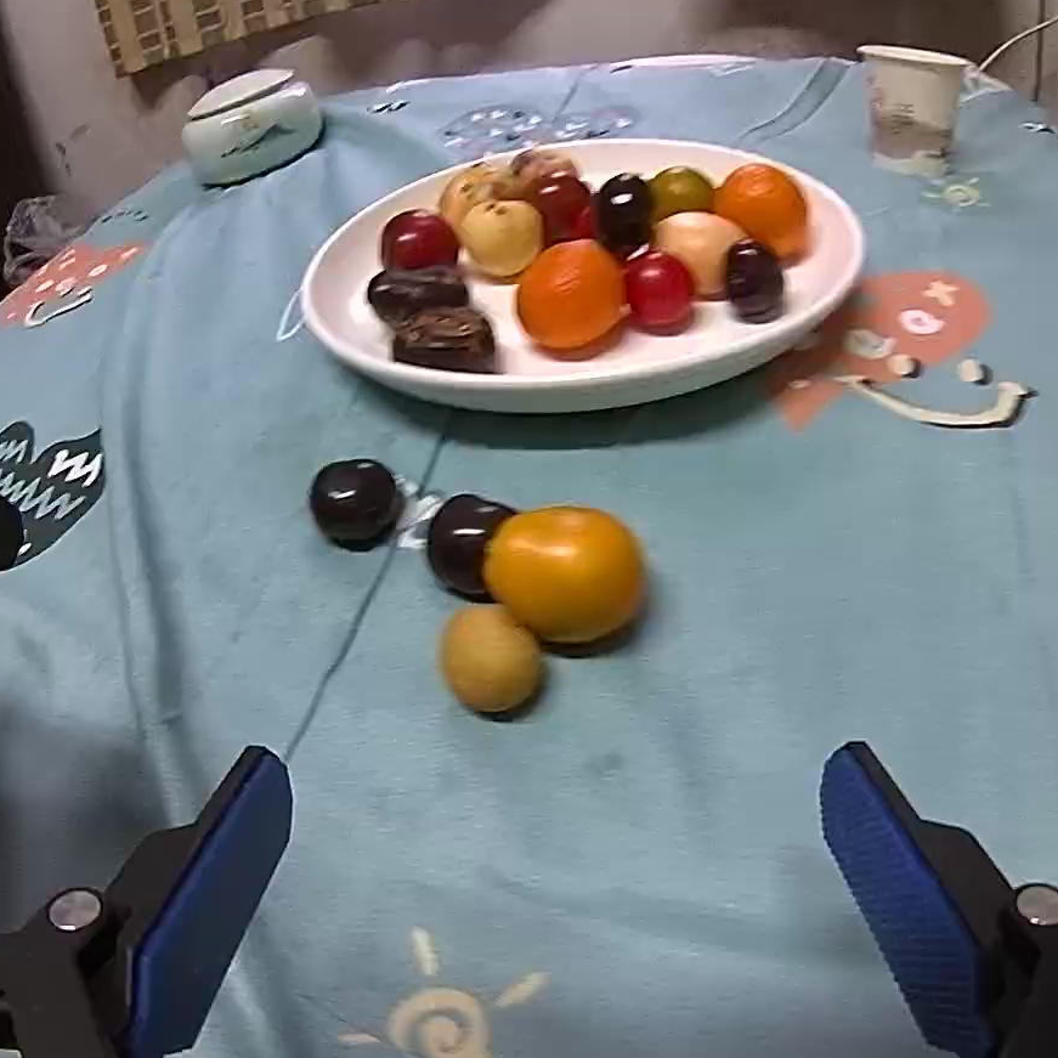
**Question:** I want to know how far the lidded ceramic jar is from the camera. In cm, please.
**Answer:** 54.1 centimeters

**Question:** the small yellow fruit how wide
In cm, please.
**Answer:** 3.0 centimeters

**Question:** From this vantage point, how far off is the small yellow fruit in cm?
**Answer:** 18.4 centimeters

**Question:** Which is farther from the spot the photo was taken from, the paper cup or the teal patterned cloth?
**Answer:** the paper cup

